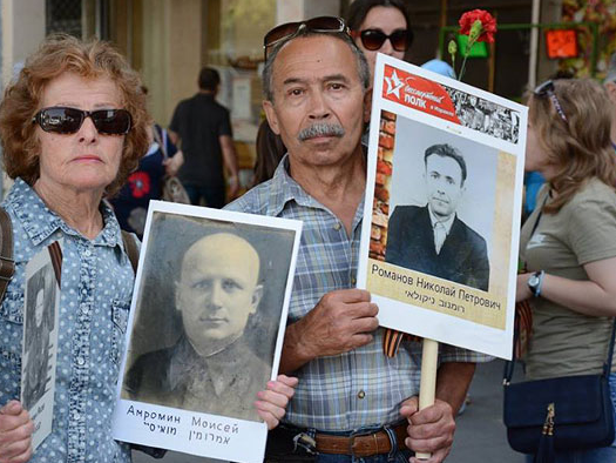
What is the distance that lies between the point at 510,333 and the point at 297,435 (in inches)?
22.6

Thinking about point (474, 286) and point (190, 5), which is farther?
point (190, 5)

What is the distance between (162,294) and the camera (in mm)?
2321

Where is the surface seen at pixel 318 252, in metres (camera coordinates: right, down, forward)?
(0.03, 0.05, 2.58)

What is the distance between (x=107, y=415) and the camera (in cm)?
232

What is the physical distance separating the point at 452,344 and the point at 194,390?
0.63 m

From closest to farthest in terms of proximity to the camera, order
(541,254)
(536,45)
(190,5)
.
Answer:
(541,254), (536,45), (190,5)

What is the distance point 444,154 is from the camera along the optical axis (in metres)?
2.47

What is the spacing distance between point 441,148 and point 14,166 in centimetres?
103

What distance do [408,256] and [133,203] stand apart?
4471 millimetres

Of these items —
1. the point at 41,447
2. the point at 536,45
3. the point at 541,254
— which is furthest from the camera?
the point at 536,45

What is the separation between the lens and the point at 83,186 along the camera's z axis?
2350 mm

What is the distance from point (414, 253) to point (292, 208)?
1.25ft

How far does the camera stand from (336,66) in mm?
2574

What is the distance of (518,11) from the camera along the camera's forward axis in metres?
10.3

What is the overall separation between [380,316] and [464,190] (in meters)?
0.38

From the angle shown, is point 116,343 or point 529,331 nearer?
point 116,343

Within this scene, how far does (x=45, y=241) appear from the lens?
229cm

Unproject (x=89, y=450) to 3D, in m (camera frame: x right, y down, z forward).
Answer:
(-0.48, 0.48, 2.27)

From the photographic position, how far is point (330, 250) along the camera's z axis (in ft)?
8.50

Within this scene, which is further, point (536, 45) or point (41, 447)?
point (536, 45)

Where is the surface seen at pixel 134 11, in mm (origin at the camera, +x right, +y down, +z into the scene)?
(-2421, -3067, 14348)

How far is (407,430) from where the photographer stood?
99.2 inches
